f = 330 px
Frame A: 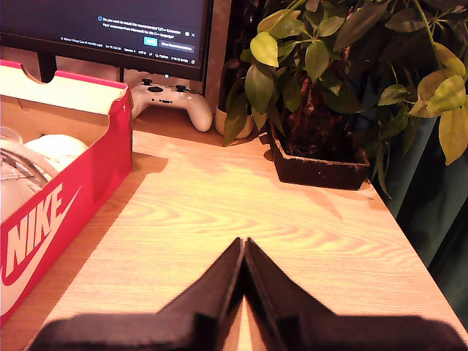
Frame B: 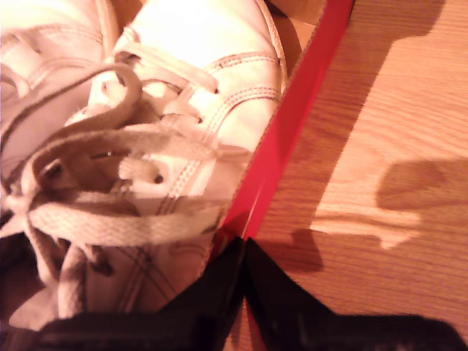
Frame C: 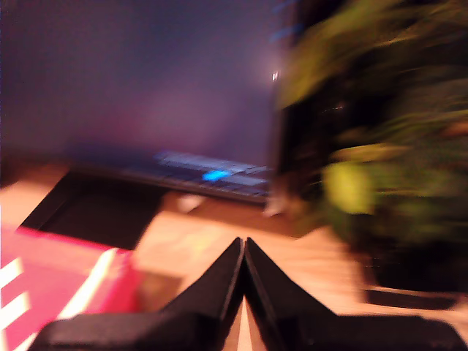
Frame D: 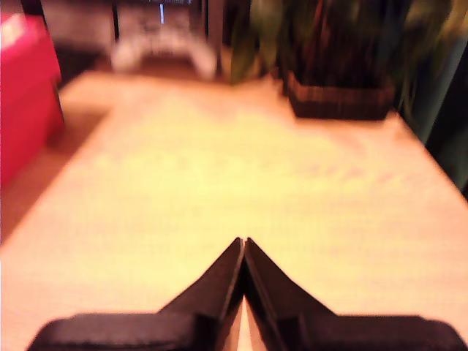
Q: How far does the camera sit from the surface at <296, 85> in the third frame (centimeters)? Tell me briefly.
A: Roughly 28.9 centimetres from the viewpoint.
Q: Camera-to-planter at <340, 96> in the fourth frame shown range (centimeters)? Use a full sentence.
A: The camera is 39.5 centimetres from the planter at <340, 96> in the fourth frame shown.
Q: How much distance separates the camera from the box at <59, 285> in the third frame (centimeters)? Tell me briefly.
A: Looks like 31.1 centimetres.
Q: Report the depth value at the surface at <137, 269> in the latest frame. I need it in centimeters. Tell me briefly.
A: About 23.4 centimetres.
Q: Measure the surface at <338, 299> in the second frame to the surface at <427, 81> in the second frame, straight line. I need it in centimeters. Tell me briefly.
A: Somewhere around 14.3 centimetres.
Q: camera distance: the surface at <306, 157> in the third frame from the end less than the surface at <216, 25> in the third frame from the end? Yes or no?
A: No
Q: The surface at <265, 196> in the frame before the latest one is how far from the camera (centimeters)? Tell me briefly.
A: The depth is 36.7 centimetres.
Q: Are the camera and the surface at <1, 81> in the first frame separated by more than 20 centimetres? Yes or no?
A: Yes
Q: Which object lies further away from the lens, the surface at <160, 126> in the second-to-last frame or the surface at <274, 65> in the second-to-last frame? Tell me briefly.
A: The surface at <160, 126> in the second-to-last frame is farther.
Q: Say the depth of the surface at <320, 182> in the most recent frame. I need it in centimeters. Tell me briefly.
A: The depth is 32.3 centimetres.
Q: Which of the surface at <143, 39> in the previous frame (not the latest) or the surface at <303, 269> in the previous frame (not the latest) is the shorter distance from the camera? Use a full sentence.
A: Pretty sure it's the surface at <143, 39> in the previous frame (not the latest).
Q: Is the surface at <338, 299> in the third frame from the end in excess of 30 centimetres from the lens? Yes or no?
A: No
